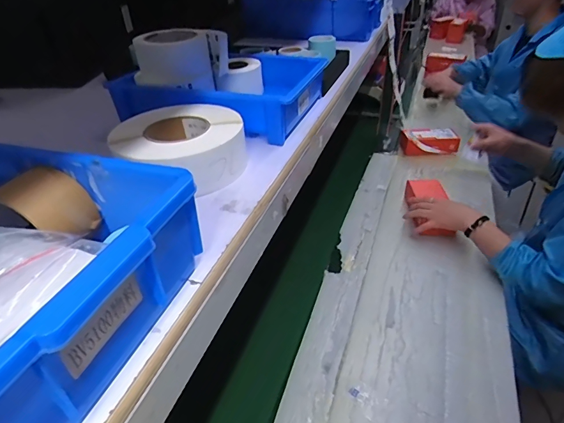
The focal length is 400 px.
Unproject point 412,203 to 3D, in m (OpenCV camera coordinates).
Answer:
(0.359, -0.022, 1.087)

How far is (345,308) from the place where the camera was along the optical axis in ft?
2.805

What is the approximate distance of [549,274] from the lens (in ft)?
2.634

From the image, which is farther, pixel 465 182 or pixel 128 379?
pixel 465 182

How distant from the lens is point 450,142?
1461 mm

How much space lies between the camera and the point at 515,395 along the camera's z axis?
70.7 cm

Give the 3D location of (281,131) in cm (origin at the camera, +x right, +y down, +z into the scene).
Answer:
(-0.1, -11.1, 55.9)

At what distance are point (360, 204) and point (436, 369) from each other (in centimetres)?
54.7

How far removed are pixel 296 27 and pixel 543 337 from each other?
99.6 centimetres

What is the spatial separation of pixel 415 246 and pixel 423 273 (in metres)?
0.122

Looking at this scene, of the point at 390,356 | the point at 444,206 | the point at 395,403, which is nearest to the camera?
the point at 395,403

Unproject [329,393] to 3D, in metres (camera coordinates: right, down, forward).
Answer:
(0.084, 0.317, 0.693)

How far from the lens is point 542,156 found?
4.165ft

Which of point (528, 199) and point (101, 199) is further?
point (528, 199)

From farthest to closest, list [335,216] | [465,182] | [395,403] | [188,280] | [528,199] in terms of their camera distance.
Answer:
[528,199] → [465,182] → [335,216] → [395,403] → [188,280]

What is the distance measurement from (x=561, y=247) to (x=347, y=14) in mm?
726

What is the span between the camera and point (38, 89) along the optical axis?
81.4 centimetres

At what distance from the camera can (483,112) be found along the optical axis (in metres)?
1.581

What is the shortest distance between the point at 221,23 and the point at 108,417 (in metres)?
1.228

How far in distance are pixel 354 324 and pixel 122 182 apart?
0.631 meters

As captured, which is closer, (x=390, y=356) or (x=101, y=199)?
(x=101, y=199)

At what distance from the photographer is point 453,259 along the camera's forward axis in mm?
954

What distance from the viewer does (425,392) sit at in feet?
2.259
